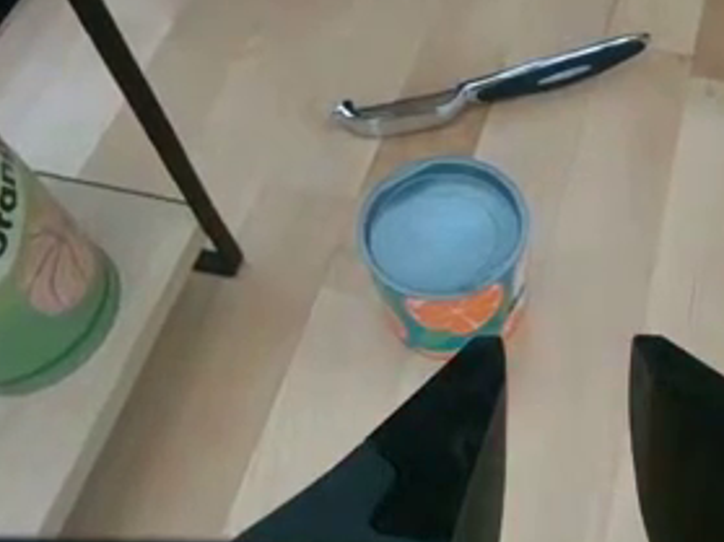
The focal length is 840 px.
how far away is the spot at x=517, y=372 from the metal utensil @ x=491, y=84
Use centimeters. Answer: approx. 14.6 centimeters
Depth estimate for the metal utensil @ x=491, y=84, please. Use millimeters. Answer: approx. 403 millimeters
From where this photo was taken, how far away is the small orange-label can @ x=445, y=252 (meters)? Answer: approx. 0.318 meters
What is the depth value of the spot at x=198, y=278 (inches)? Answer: approx. 15.5 inches
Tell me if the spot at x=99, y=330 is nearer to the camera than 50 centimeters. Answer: yes
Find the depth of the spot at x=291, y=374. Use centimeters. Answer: approx. 36.1 centimeters
